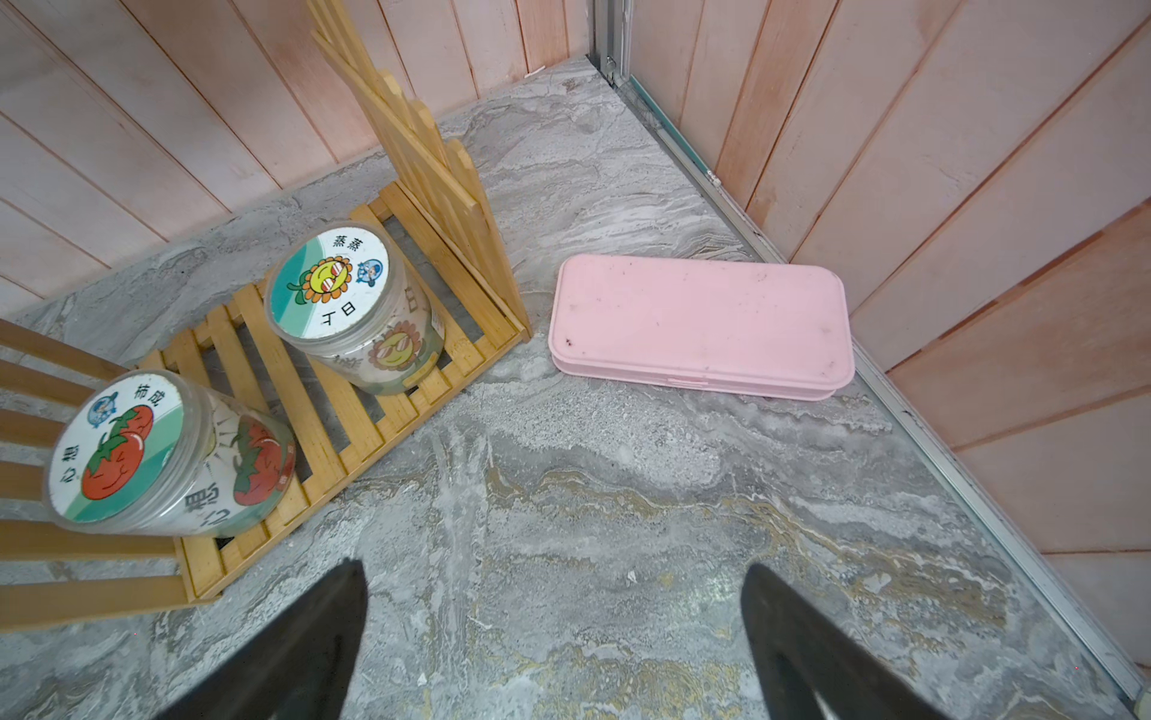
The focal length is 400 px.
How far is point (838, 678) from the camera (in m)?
0.064
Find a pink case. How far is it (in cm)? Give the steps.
Pixel: (698, 324)
Opposite edges: (552, 311), (851, 336)
Span in the image = sqrt((851 - 552)**2 + (336 - 311)**2) = 300 px
Physical span ~ 20.6 cm
Distance from the camera = focal length * physical span / span in the image = 400 * 20.6 / 300 = 27.5 cm
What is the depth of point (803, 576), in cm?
24.5
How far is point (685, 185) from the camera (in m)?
0.376
